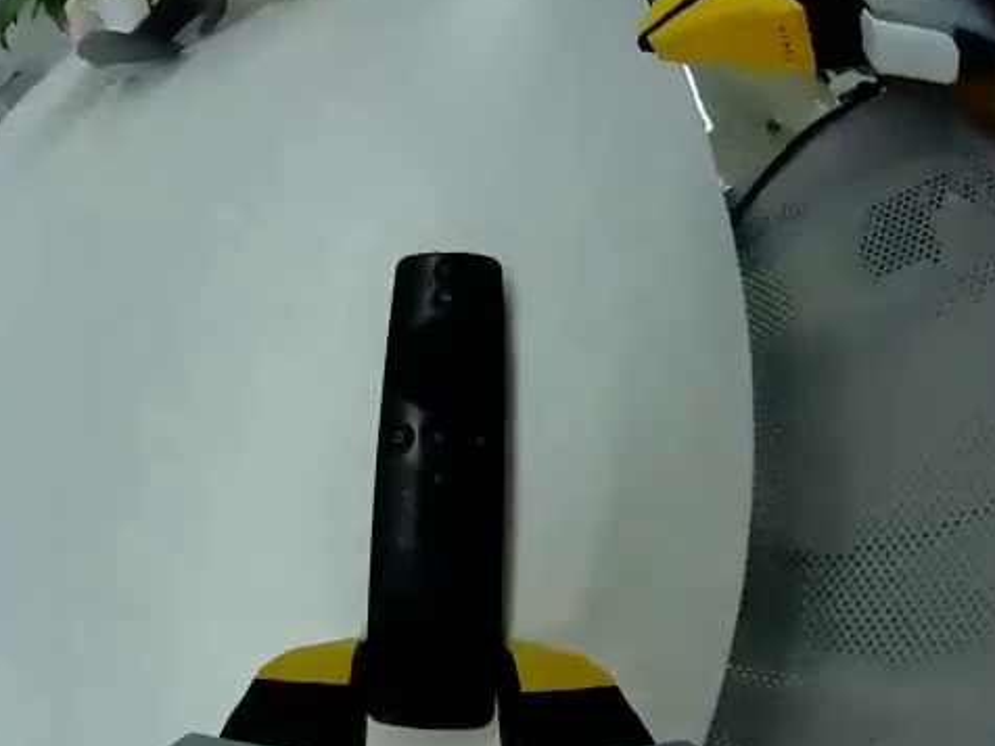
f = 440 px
The long black remote at (433, 646) has a width of 0.036 m.
The range from the camera to the long black remote at (433, 646) is 0.105 m.
